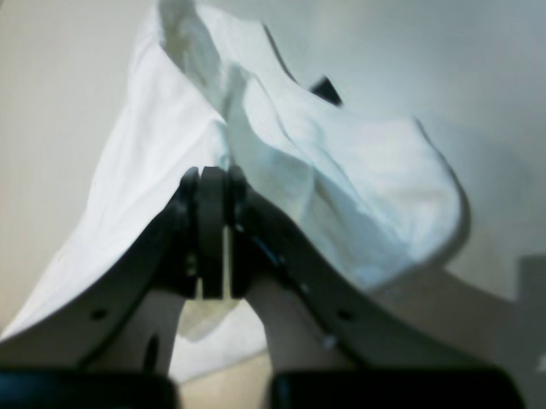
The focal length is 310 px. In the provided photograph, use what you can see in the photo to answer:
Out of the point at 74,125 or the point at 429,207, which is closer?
the point at 429,207

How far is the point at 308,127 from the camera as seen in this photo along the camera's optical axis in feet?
0.62

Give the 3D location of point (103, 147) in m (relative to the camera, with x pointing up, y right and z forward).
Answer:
(0.059, -0.176, 0.306)

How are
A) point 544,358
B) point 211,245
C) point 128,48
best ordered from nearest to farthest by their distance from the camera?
1. point 211,245
2. point 544,358
3. point 128,48

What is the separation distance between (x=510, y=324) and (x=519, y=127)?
0.09 metres

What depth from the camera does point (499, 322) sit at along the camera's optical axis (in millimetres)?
162

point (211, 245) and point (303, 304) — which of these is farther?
point (211, 245)

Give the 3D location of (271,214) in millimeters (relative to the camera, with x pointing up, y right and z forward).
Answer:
(-3, -1, 91)

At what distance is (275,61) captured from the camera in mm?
206

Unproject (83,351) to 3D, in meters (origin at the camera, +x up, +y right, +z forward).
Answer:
(-0.023, -0.030, 0.046)

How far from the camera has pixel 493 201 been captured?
6.41 inches

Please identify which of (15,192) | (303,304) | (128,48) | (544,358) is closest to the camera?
(303,304)

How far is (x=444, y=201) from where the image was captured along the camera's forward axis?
168 mm

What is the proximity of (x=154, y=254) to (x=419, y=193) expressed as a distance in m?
0.14

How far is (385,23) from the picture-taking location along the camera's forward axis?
0.18 metres

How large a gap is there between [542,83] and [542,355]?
12.5cm

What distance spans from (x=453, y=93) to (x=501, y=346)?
5.02 inches

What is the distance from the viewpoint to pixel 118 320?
5.4 centimetres

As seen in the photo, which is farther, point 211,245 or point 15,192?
point 15,192

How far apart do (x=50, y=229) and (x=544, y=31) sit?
0.46m

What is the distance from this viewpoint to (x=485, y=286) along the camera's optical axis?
165 millimetres

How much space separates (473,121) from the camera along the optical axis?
16.5 centimetres

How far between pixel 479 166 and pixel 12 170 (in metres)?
0.53
